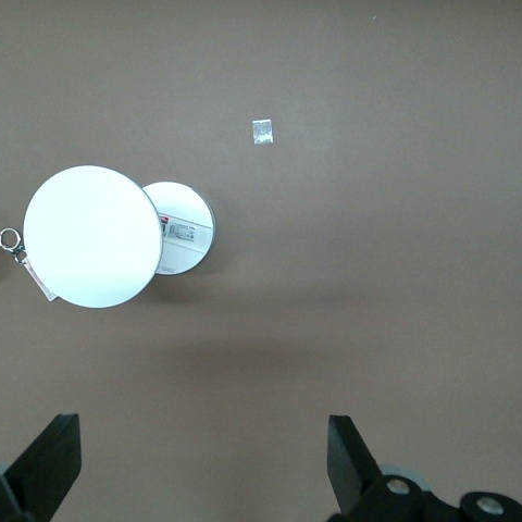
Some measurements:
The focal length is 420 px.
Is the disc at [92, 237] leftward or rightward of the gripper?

left

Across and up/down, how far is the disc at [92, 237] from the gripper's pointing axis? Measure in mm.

left by 103; up by 69

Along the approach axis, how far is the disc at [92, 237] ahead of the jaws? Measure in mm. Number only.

185

